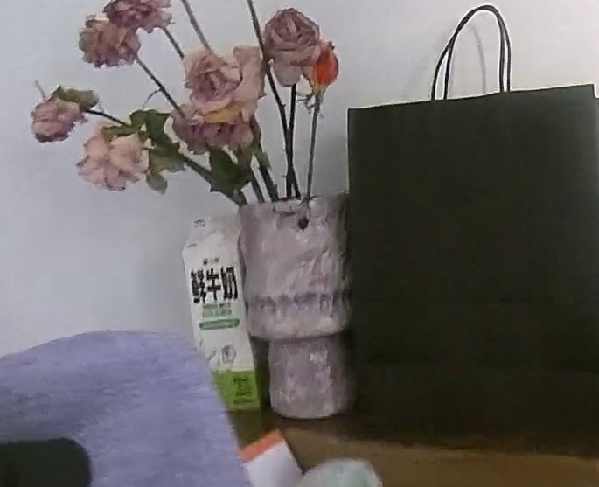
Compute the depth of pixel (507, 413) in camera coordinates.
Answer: 58.7 centimeters
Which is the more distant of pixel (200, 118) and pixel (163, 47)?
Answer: pixel (163, 47)
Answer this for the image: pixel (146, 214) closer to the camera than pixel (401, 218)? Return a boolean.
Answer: false
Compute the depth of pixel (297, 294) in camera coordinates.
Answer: 69.4 centimeters
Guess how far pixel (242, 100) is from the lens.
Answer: 62.0 centimeters
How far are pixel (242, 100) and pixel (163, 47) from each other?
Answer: 34.8 centimeters
